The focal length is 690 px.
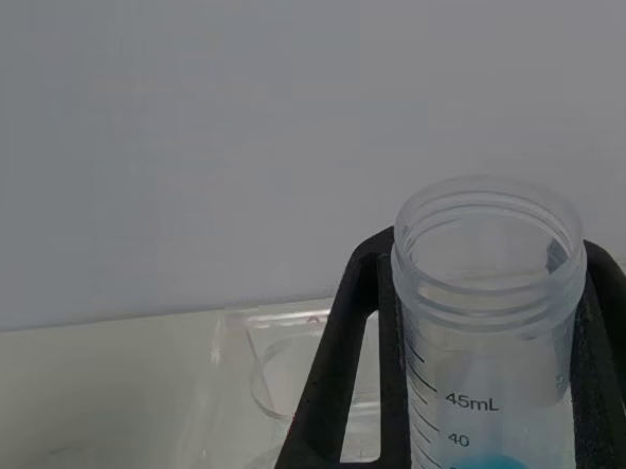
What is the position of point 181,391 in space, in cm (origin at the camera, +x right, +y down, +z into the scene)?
(-5.2, 6.5, 28.8)

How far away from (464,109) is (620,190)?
0.07m

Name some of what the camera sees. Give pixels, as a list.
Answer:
- blue-pigment test tube (485, 375)

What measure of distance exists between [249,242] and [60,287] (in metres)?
0.09

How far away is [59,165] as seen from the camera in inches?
11.10

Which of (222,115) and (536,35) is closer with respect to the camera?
(536,35)

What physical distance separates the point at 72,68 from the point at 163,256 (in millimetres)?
83

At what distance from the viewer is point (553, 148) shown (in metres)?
0.25

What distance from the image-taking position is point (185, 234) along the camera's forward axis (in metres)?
0.29

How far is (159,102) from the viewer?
10.29 inches

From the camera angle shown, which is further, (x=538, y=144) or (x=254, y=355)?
(x=254, y=355)

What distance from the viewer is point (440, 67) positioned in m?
0.24

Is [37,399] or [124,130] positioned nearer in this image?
[124,130]

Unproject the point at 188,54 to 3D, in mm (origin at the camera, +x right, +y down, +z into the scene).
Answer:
(-42, -62, 250)

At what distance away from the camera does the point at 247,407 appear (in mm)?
272

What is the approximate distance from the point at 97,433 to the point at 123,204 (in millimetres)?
91

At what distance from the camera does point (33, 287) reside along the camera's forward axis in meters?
0.32

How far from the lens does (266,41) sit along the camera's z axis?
0.799 ft
